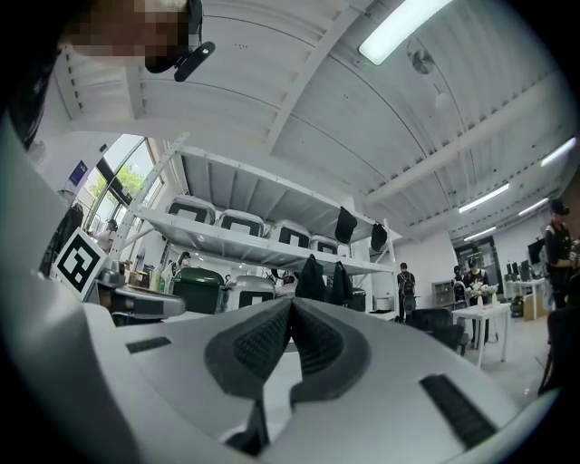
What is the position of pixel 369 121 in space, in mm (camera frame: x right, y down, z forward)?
(880, -1293, 1221)

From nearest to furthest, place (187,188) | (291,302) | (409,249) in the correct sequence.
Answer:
(291,302) → (187,188) → (409,249)

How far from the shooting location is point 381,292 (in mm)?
4054

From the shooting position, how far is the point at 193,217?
27.59 inches

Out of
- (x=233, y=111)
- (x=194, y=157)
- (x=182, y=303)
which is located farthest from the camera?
(x=233, y=111)

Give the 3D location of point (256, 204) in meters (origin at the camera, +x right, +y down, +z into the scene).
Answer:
(-0.319, -0.238, 1.135)

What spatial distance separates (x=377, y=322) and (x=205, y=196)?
1322 millimetres

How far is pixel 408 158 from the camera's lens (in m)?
1.524

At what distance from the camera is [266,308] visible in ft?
0.288

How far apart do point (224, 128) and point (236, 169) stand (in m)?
1.284

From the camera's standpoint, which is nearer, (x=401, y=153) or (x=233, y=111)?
(x=233, y=111)

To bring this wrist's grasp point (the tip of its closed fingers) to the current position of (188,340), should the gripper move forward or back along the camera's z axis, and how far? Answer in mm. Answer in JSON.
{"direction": "back", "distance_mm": 64}

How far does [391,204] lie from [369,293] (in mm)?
1987

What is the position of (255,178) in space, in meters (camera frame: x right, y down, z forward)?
(-0.254, -0.352, 0.837)

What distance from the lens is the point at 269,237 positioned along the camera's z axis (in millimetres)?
896

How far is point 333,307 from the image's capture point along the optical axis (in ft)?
0.298

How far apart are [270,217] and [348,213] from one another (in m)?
0.727

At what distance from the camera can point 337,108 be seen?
1.148 m

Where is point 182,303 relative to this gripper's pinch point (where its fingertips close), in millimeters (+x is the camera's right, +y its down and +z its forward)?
(-149, 46, 40)

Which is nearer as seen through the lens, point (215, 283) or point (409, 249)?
point (215, 283)

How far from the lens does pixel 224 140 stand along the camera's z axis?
1.411m

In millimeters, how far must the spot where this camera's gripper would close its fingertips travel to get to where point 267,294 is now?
840

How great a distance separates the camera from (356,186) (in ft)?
7.353

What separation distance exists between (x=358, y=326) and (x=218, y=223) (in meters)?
0.869

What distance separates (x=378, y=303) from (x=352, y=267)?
13.298 feet

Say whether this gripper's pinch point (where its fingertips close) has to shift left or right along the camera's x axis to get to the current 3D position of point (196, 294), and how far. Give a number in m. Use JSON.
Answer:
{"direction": "left", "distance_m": 0.529}

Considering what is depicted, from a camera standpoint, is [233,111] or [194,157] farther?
[233,111]
